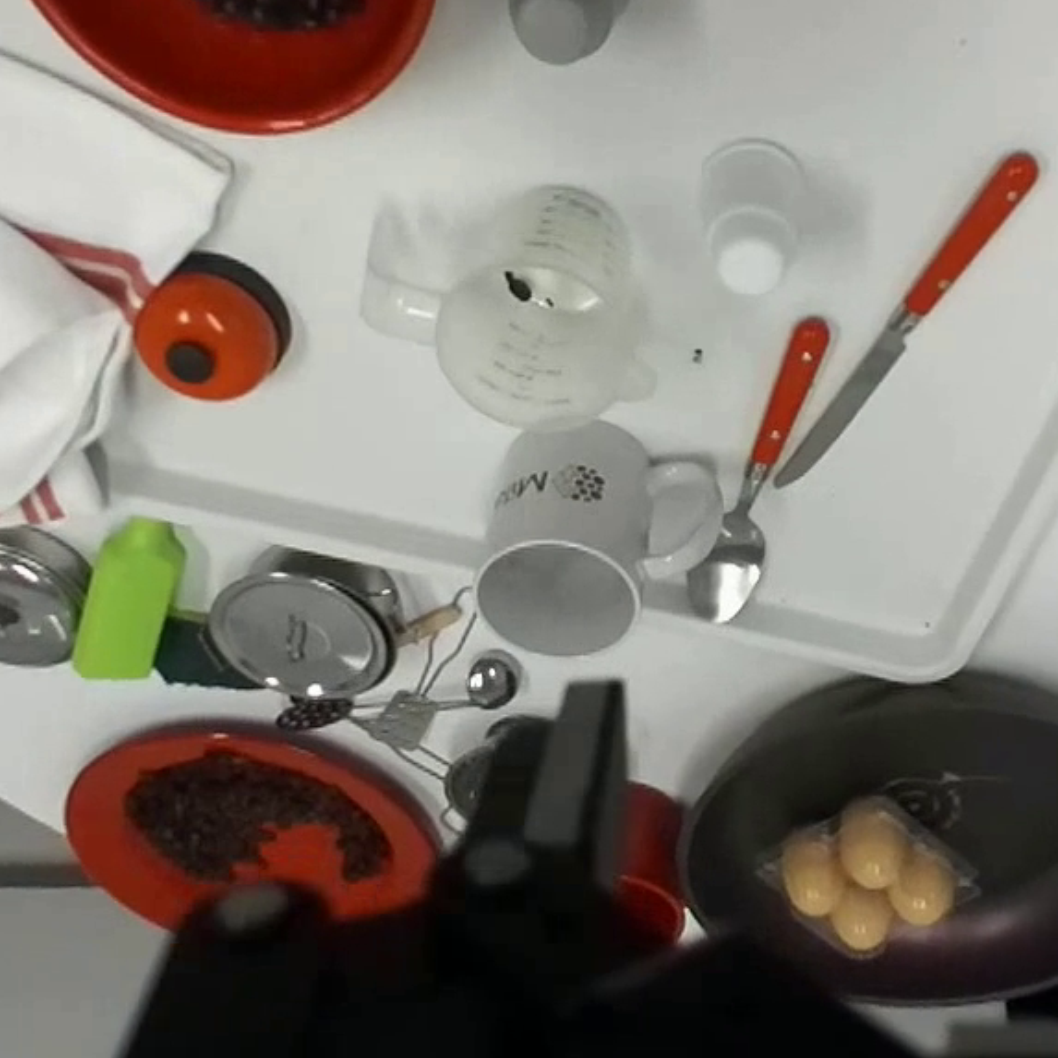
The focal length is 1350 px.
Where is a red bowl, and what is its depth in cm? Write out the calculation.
Pixel: (390, 37)
Opposite edges: (47, 22), (429, 22)
Size in the image = 429 − 47 = 382 px
Physical size ≈ 15.0 cm
Depth = focal length × physical size ÷ size in the image = 1350 × 15.0 ÷ 382 = 53.0 cm
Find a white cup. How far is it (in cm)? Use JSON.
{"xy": [567, 545], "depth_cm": 65.1}
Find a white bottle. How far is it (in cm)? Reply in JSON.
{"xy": [754, 213], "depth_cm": 55.7}
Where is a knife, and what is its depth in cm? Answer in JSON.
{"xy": [970, 239], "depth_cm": 60.9}
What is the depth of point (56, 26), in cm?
52.6
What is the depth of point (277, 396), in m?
0.69
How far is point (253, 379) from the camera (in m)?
0.65
